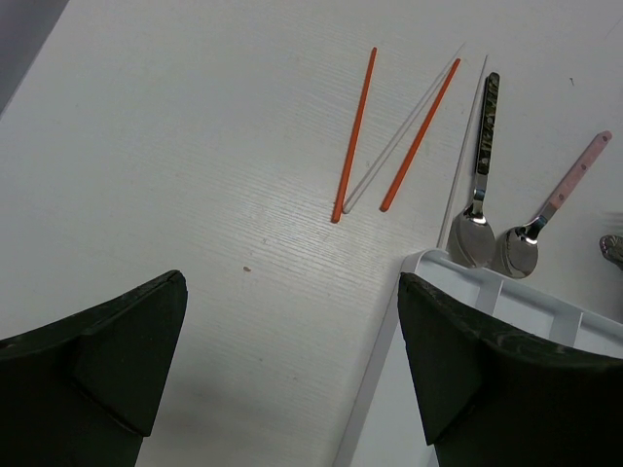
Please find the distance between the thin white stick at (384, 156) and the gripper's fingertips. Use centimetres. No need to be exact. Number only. 26
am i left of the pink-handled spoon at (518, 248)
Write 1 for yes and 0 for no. 1
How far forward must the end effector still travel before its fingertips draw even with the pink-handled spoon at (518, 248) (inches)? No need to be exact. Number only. 5
